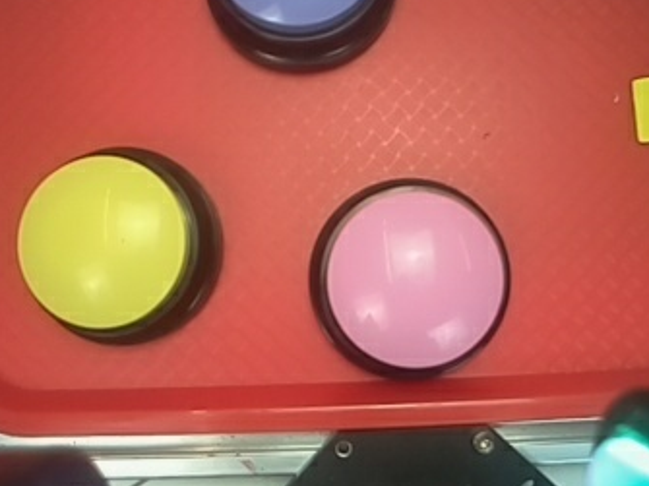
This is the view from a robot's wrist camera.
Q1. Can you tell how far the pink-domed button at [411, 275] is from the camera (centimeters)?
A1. Approximately 26.2 centimeters.

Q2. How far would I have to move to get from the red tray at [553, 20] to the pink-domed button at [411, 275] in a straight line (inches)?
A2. Approximately 5.8 inches.

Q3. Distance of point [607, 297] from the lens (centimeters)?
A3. Approximately 28.8 centimeters.

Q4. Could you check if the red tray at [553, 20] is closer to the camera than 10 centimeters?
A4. No.

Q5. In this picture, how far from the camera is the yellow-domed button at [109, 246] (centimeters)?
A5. Approximately 26.1 centimeters.

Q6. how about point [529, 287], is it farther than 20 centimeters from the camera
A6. Yes.

